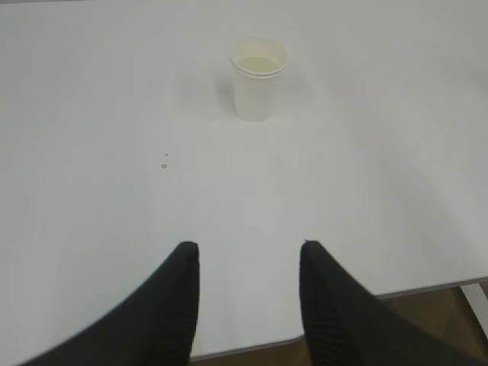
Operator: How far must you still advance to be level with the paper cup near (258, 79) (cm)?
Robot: 33.7 centimeters forward.
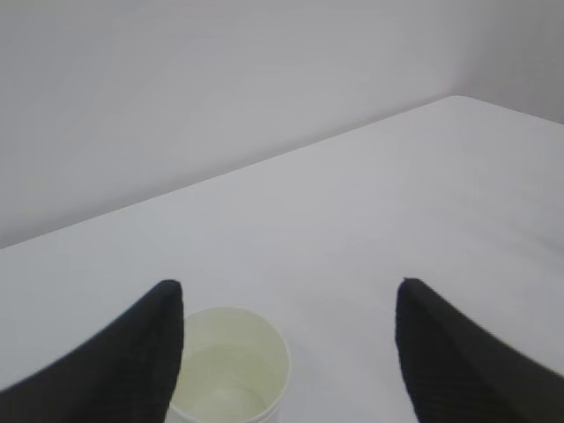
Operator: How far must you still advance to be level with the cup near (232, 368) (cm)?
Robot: 12.3 centimeters forward.
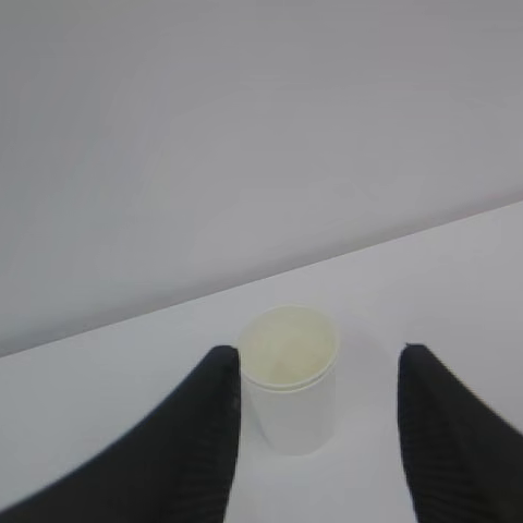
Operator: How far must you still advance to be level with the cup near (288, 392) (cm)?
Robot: 17.0 centimeters forward.
